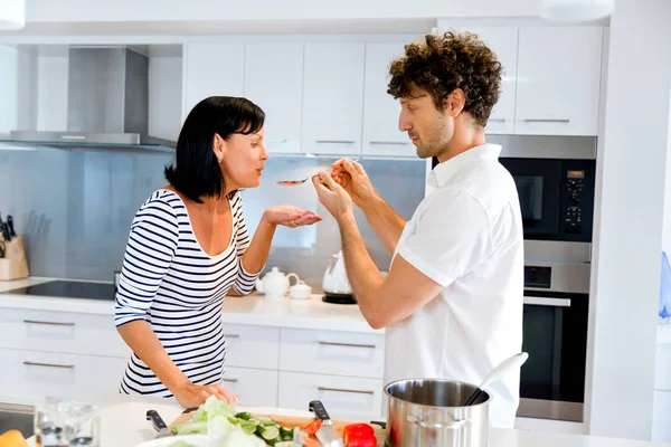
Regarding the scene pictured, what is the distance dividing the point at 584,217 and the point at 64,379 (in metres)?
2.37

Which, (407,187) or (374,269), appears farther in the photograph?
(407,187)

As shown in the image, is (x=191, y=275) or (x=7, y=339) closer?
(x=191, y=275)

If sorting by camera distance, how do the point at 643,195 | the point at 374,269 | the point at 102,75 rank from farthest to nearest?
the point at 102,75 > the point at 643,195 > the point at 374,269

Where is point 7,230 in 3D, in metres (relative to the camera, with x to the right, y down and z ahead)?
(-1.79, 0.04, 3.77)

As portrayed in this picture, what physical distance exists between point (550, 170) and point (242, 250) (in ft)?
4.76

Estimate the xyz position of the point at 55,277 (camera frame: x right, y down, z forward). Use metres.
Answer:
(-1.57, 0.30, 3.86)

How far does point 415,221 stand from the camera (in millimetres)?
1538

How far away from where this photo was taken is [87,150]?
3783 mm

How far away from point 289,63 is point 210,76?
0.38 m

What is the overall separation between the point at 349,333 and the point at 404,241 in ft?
4.60

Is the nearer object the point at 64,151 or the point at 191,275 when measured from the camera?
the point at 191,275

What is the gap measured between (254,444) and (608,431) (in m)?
2.19

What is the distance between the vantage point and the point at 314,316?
2.89 metres

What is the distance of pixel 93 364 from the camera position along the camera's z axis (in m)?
3.06

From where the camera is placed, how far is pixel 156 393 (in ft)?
5.92

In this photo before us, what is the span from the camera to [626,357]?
8.96 feet

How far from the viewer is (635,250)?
8.89 ft

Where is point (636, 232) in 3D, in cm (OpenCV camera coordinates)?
(118, 4, 271)

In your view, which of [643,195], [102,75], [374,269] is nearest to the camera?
[374,269]

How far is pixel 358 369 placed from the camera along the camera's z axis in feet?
9.36

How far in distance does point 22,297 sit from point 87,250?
0.74m

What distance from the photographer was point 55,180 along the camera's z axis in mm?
3832
